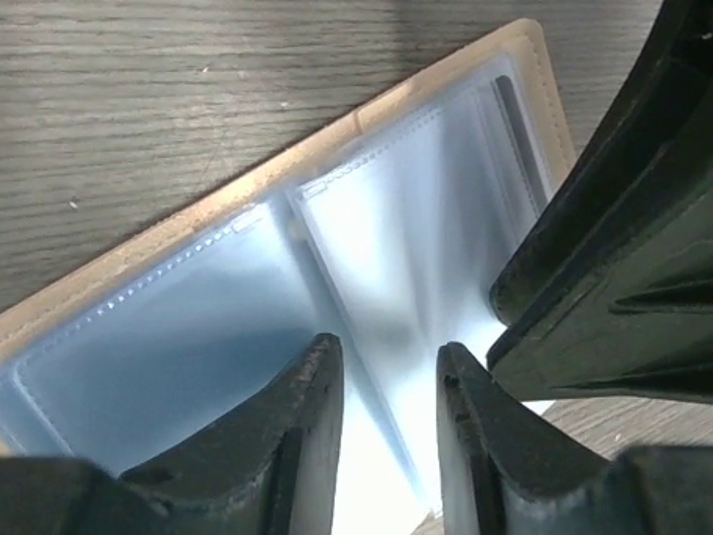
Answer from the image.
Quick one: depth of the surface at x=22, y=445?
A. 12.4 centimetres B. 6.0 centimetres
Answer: A
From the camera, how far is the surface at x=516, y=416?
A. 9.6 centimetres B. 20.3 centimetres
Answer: A
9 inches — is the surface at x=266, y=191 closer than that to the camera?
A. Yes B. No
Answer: A
